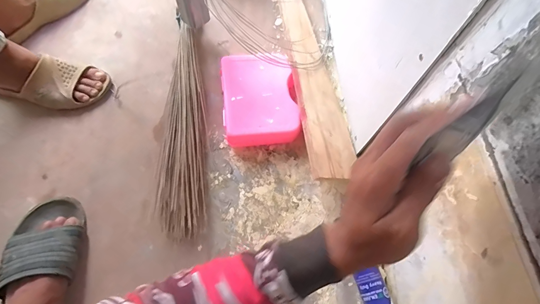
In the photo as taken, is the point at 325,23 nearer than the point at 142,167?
No

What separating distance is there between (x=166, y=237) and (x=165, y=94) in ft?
1.053

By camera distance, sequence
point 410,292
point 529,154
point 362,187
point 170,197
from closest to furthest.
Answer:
point 362,187 < point 529,154 < point 410,292 < point 170,197

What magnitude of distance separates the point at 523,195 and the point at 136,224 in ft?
1.936

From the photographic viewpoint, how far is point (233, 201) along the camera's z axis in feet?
1.951

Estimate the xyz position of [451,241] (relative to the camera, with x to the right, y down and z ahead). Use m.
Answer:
(0.223, 0.109, 0.356)

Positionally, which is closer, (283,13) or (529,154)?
(529,154)

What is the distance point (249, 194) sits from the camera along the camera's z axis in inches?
23.58

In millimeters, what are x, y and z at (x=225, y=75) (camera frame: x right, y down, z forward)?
(-100, -171, 650)

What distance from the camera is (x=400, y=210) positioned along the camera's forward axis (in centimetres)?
21.1

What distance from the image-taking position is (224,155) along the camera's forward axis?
24.79 inches

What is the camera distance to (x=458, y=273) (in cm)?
34.9

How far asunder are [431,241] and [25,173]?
0.766 metres

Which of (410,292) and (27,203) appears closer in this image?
(410,292)

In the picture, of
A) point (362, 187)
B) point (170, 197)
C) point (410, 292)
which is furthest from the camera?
point (170, 197)

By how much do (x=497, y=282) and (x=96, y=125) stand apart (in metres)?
0.744

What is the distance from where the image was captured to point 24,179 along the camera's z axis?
0.604 meters

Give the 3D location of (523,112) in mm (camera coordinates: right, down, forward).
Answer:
(221, -35, 253)

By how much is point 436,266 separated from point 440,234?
0.159 feet

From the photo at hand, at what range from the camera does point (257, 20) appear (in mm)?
780

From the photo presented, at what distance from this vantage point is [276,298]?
27.6 centimetres

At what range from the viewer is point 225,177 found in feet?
2.010

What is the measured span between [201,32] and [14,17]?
0.484m
